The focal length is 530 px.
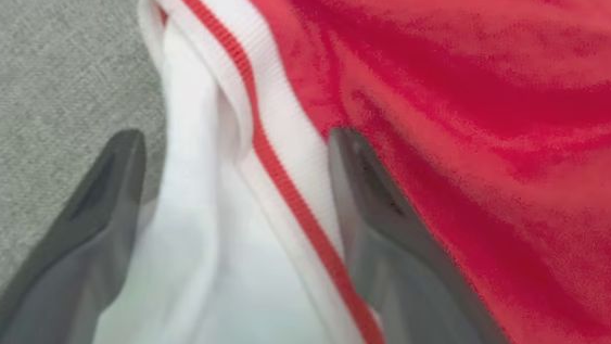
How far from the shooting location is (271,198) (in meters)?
0.099

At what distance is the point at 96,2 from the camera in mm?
113

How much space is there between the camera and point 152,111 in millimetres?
108

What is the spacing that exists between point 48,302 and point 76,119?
5.2cm

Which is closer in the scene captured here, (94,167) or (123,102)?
(94,167)

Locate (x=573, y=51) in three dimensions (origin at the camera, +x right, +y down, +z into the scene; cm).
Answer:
(4.4, -2.0, 9.4)

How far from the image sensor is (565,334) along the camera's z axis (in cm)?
9.5

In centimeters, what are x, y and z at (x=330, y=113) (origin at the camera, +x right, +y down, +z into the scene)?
(0.5, -1.1, 10.3)

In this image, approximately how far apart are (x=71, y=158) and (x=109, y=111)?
0.013 meters

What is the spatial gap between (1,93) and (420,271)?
95 mm

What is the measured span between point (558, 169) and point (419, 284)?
3.6 centimetres

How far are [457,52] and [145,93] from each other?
61 mm

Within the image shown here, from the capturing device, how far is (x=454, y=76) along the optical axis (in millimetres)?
98

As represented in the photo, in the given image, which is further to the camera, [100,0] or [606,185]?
[100,0]

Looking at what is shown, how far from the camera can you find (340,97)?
0.339 feet

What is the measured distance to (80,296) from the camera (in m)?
0.071

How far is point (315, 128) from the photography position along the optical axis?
0.102 m

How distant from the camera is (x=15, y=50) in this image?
0.112 metres

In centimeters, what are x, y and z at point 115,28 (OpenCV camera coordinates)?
(-4.2, -3.2, 11.1)

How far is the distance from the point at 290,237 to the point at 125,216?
3.0 centimetres
